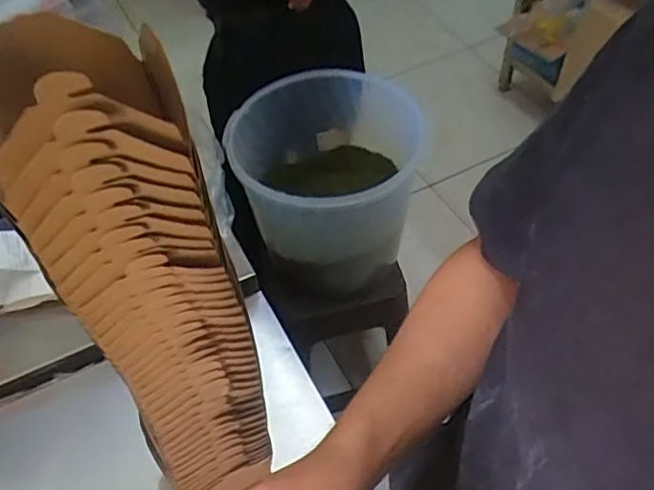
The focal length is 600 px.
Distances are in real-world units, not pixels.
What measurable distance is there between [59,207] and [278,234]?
72.5cm

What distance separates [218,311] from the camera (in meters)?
0.424

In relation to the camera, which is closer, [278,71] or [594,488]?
[594,488]

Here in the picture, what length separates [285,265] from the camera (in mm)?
1109

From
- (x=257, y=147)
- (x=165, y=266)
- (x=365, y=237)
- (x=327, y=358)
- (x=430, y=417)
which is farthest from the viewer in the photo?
(x=327, y=358)

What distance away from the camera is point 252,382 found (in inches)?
19.63

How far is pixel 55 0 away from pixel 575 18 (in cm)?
140.8

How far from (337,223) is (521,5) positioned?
1264 millimetres

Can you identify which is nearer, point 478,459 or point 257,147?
point 478,459

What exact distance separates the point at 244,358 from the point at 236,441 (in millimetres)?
113

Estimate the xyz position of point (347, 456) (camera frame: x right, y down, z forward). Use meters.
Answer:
(0.013, 0.137, 0.385)

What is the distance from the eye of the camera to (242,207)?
0.978 meters

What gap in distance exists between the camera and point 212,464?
0.548 metres

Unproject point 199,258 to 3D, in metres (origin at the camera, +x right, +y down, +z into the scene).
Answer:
(-0.080, 0.009, 0.375)

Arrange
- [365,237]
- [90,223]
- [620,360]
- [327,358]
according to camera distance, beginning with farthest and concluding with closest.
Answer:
[327,358]
[365,237]
[90,223]
[620,360]

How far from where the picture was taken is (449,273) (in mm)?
489

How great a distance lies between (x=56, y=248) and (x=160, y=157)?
3.24 inches

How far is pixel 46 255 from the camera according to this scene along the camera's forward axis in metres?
0.337

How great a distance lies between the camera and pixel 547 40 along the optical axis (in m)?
1.771

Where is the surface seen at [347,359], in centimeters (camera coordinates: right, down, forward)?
(4.5, 25.4, 132.4)

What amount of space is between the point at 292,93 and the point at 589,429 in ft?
3.036

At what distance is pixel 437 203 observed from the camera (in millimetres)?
1975

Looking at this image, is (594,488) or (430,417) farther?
(430,417)
